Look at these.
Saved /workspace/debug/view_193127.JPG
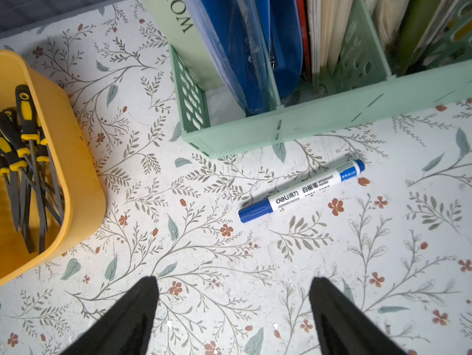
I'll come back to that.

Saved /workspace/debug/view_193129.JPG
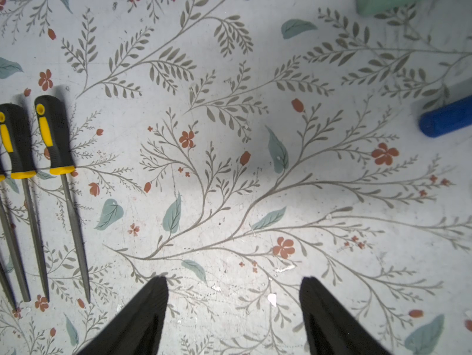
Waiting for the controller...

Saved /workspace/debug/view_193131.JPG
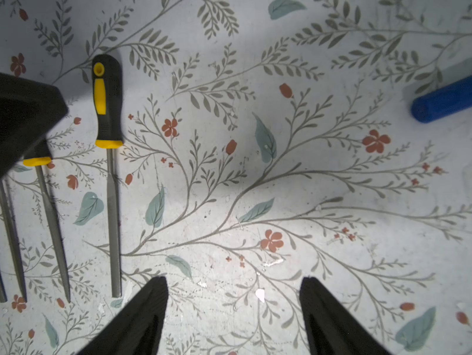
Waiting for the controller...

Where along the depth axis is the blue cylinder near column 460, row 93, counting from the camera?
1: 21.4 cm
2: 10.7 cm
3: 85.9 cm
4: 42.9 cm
2
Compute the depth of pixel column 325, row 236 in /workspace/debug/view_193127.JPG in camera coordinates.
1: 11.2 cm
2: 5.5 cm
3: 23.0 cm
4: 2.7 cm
3
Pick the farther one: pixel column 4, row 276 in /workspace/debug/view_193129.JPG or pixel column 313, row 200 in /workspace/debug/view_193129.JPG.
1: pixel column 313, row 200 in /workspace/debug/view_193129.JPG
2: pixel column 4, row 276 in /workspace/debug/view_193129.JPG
2
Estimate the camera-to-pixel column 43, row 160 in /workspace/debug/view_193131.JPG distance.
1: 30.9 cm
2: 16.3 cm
2
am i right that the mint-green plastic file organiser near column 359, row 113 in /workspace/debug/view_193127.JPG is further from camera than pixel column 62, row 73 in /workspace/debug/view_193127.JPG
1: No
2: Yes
1
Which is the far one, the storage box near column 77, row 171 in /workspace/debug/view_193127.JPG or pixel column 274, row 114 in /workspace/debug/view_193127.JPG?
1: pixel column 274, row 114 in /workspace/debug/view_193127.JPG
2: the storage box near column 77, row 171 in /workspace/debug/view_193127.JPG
2
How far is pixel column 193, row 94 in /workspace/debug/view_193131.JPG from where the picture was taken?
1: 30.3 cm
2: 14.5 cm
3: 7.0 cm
2
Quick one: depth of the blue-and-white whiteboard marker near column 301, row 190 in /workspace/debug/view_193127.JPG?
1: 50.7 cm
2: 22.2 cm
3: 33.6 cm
2
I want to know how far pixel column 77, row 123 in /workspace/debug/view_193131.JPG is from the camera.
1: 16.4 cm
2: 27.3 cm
1
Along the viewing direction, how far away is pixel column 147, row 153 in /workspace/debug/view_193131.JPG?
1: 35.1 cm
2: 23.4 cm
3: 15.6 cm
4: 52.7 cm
3
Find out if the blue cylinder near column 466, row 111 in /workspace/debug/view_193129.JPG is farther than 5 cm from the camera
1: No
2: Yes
2
